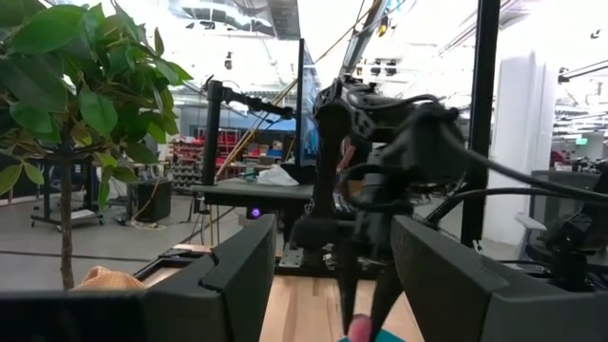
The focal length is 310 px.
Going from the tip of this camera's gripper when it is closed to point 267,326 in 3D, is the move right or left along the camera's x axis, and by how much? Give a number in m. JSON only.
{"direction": "left", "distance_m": 0.074}

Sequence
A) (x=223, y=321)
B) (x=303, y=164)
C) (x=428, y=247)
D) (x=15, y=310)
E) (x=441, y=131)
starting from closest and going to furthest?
(x=15, y=310), (x=223, y=321), (x=428, y=247), (x=441, y=131), (x=303, y=164)

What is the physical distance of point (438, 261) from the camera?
0.074 metres

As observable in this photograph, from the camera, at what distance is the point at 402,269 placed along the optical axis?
0.094m

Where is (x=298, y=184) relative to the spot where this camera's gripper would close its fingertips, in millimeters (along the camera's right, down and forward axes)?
(-37, 37, 960)

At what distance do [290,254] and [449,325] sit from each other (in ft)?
2.414

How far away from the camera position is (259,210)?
1.021m

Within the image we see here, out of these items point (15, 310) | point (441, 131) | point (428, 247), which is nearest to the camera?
point (15, 310)

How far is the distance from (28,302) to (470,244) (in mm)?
817

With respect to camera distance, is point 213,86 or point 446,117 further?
point 213,86

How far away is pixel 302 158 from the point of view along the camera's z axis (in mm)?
1033

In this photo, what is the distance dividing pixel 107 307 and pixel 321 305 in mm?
597

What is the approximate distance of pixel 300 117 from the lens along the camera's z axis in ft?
3.173

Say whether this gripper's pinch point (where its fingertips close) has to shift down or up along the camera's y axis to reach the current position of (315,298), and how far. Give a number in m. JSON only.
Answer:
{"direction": "down", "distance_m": 0.237}

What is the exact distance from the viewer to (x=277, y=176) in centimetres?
108.5

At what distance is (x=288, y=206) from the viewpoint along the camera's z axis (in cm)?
94.3

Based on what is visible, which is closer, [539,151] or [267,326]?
[267,326]

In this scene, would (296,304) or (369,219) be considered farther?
(296,304)

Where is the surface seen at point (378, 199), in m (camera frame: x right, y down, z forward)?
(0.074, 0.032, 0.317)

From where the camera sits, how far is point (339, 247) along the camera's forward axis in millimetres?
325

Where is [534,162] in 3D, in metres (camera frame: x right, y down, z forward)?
(2.068, -0.049, 2.766)

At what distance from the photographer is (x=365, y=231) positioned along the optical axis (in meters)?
0.324

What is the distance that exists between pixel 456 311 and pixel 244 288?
47 mm

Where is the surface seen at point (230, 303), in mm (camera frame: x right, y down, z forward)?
(-15, 27, 61)

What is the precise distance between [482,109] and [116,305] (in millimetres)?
711

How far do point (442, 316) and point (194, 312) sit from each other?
0.191 ft

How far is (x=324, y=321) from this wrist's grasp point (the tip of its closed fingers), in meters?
0.480
